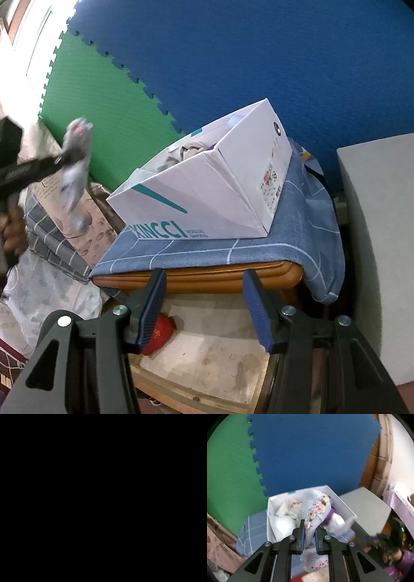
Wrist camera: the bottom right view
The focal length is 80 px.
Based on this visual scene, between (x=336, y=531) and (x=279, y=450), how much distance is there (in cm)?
44.1

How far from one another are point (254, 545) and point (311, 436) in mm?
623

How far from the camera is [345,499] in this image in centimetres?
55.7

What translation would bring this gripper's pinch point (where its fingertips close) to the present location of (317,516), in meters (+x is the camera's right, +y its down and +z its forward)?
(0.010, -0.017, -0.032)

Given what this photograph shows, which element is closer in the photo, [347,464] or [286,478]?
[286,478]

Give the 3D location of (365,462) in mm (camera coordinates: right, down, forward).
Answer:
(633, -446, 667)

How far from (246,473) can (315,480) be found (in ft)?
1.477

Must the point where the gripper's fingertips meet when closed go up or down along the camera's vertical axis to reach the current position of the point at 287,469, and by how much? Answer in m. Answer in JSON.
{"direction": "up", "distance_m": 0.218}

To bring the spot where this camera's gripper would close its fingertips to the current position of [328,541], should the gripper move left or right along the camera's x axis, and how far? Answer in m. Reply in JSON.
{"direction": "right", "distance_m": 0.019}

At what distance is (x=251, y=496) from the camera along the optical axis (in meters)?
0.397

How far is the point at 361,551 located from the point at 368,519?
0.491 meters

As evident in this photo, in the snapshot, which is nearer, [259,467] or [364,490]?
[259,467]

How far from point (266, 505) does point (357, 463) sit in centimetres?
87.6

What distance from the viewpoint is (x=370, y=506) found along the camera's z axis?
19.47 inches

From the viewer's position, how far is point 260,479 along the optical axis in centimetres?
37.5

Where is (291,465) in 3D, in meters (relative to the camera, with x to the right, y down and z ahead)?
(-0.108, -0.207, 0.409)

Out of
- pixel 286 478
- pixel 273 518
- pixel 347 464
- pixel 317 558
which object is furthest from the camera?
pixel 347 464

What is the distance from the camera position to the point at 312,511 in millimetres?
105

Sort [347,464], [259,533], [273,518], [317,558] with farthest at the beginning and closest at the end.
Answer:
[347,464], [259,533], [273,518], [317,558]

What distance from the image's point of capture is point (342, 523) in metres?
0.251

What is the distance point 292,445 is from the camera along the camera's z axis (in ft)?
1.076

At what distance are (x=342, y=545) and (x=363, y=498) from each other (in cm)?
66.3

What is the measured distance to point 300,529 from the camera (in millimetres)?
91

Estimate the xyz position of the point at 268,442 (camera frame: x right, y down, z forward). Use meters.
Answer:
(-0.197, -0.285, 0.259)

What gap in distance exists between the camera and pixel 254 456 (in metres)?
0.275

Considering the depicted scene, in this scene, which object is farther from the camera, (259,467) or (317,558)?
(259,467)

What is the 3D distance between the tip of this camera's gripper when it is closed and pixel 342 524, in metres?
0.150
